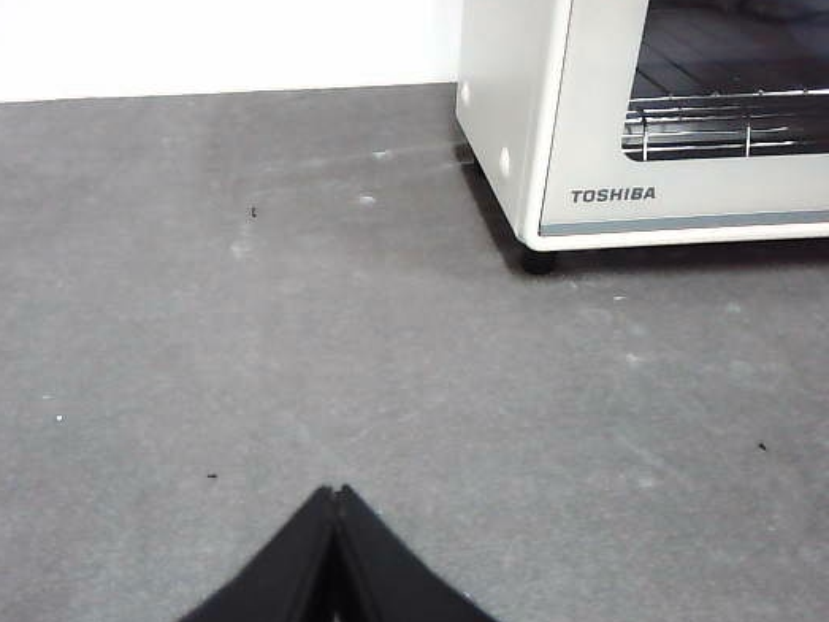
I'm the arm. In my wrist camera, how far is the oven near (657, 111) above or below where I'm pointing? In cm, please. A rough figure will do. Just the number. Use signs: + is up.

6

